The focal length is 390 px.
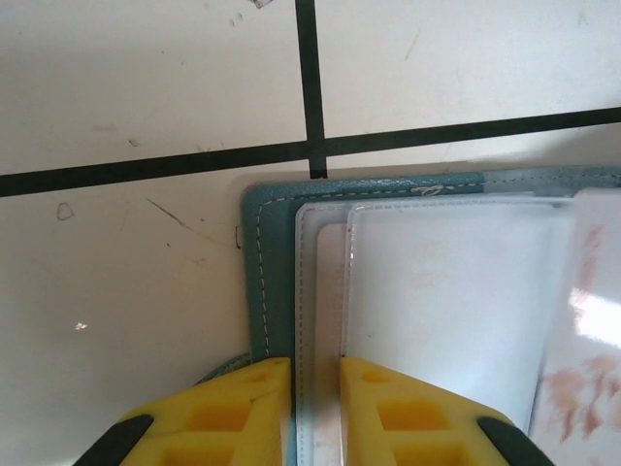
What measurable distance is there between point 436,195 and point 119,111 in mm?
69

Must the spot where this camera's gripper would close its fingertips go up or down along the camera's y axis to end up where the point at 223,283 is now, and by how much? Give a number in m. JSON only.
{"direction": "up", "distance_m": 0.023}

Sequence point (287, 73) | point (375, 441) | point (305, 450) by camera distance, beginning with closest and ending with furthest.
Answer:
point (375, 441)
point (287, 73)
point (305, 450)

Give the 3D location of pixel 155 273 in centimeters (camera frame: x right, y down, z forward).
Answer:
(-3.3, 0.8, 8.2)

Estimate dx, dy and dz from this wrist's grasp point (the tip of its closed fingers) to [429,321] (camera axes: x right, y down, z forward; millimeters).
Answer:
(29, -12, 2)

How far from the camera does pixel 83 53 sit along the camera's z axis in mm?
68

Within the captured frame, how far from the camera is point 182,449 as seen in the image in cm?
5.8

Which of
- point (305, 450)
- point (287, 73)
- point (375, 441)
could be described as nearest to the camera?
point (375, 441)

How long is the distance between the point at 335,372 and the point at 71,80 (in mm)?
83

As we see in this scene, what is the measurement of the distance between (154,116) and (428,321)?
78 millimetres

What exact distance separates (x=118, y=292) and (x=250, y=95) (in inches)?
1.95

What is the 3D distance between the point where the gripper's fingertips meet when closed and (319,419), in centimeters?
1.4

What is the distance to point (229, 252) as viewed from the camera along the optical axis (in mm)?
85

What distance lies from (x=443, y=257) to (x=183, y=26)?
0.07 metres

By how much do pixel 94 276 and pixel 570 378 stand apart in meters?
0.13

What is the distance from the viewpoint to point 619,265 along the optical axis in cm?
10.9

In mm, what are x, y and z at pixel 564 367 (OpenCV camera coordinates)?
(76, 39, 113)

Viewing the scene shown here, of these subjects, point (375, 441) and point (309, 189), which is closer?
point (375, 441)

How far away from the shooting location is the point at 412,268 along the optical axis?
9.2 cm

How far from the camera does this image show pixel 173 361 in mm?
89

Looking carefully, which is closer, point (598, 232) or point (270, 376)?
point (270, 376)

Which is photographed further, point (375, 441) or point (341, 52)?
point (341, 52)

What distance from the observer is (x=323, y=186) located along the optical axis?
85mm

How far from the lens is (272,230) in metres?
0.08

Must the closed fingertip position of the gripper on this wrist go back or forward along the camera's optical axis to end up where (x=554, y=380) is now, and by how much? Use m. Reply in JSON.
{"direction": "forward", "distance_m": 0.020}

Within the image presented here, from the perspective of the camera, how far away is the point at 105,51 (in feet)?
0.22

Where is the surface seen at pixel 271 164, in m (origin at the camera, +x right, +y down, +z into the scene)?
(-0.008, -0.015, 0.082)
